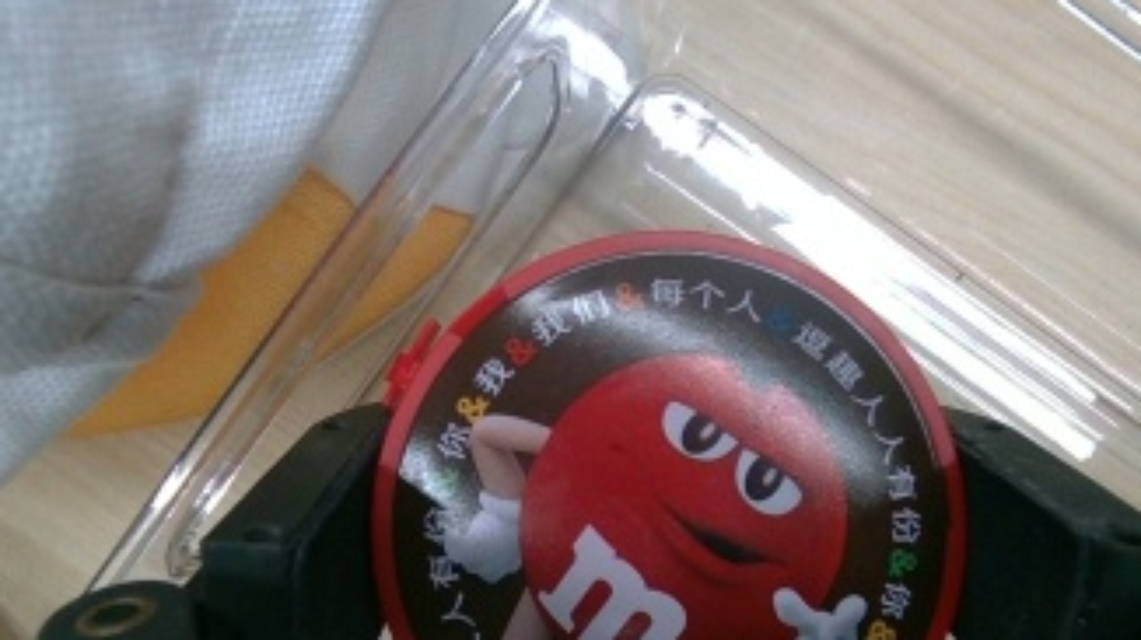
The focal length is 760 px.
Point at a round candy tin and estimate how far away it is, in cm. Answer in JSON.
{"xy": [666, 522], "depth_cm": 6.8}
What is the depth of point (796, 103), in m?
0.164
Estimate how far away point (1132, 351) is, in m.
0.164
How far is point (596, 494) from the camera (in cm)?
6.9
